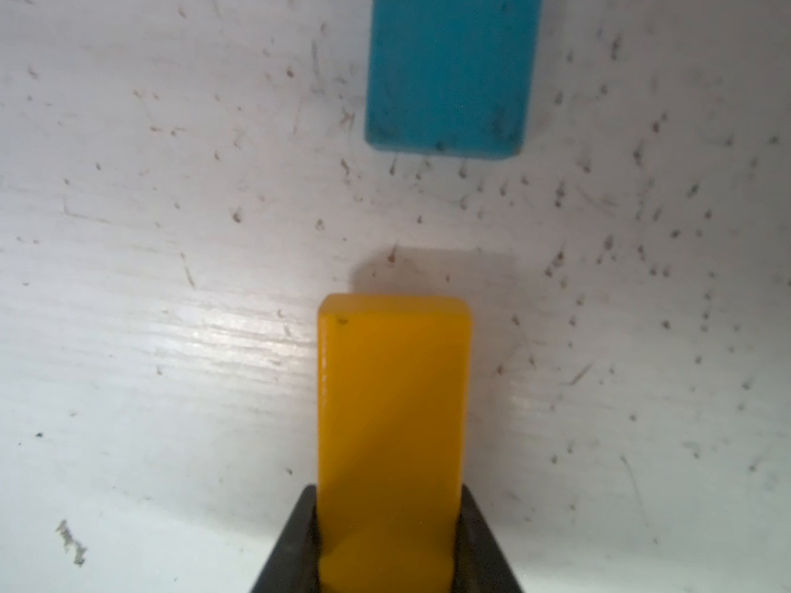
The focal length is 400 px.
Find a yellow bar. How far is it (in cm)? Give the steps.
Position in the image: (394, 343)
Endpoints: (319, 465), (461, 466)
Span in pixels = √((461 − 319)² + (466 − 465)²) = 142 px
Real span ≈ 2.7 cm
Distance = focal length × real span / span in pixels = 400 × 2.7 / 142 = 7.6 cm
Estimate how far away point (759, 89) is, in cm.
8.2
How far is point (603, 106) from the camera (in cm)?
8.5
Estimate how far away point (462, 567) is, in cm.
7.7
